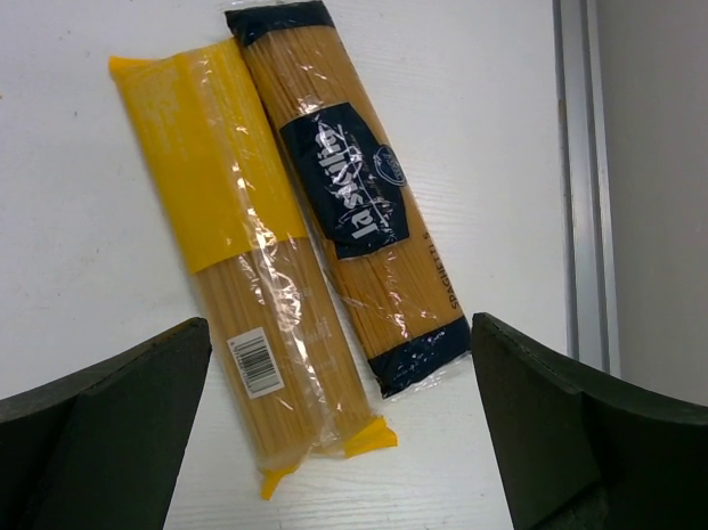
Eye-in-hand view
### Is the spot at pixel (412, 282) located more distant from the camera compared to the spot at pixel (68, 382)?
Yep

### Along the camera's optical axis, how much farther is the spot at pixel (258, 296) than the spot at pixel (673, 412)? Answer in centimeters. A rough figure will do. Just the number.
20

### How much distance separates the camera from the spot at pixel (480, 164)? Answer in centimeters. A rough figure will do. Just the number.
36

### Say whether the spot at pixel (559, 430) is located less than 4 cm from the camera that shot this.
Nope

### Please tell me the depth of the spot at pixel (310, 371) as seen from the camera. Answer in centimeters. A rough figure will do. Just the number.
27

